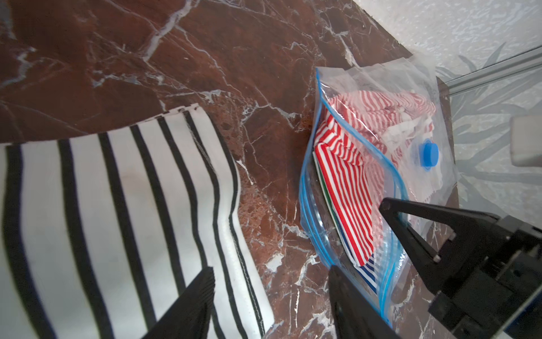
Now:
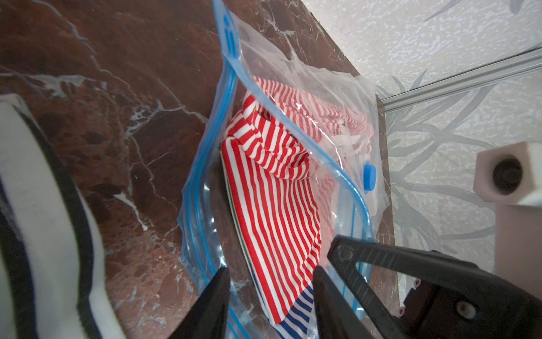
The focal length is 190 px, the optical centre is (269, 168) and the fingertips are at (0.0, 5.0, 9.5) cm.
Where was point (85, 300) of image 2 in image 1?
[231, 215]
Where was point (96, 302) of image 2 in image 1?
[234, 219]
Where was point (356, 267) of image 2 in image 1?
[397, 215]
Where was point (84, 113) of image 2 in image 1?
[221, 111]
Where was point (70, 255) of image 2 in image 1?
[230, 187]
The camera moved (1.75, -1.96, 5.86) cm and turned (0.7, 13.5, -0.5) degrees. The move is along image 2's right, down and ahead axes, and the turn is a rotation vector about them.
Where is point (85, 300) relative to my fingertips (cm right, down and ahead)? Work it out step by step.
Same point in image 1: (231, 215)
Lens distortion: small
With the camera's turn undone = (231, 215) rotated by (-0.7, -13.5, 0.5) degrees = (180, 221)
Shift in x = 180 − 85 = 95 px
Pixels from centre = 180 − 269 = -89 px
Depth = (focal length × move right − pixels from centre × move ahead) ÷ shift = (190 × 1.75 − (-89) × 5.86) ÷ 95 = (332.5 − (-521.54)) ÷ 95 = 854.04 ÷ 95 = 9.0 cm
Right of the camera ≈ -8.8 cm
Down from the camera ≈ 5.9 cm
Offset = (right, down, depth) − fingertips = (-8.8, 5.9, 9.0) − (0.0, 5.0, 9.5) = (-8.8, 0.9, -0.5) cm
Is that point where the fingertips would close? no
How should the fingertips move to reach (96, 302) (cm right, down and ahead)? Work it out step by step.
Same point in image 1: (234, 219)
Lens distortion: small
With the camera's turn undone = (234, 219) rotated by (-0.7, -13.5, 0.5) degrees = (184, 225)
Shift in x = 184 − 96 = 88 px
Pixels from centre = 184 − 269 = -85 px
Depth = (focal length × move right − pixels from centre × move ahead) ÷ shift = (190 × 1.75 − (-85) × 5.86) ÷ 88 = (332.5 − (-498.1)) ÷ 88 = 830.6 ÷ 88 = 9.4 cm
Right of the camera ≈ -8.7 cm
Down from the camera ≈ 6.3 cm
Offset = (right, down, depth) − fingertips = (-8.7, 6.3, 9.4) − (0.0, 5.0, 9.5) = (-8.7, 1.3, -0.1) cm
Is that point where the fingertips would close? no
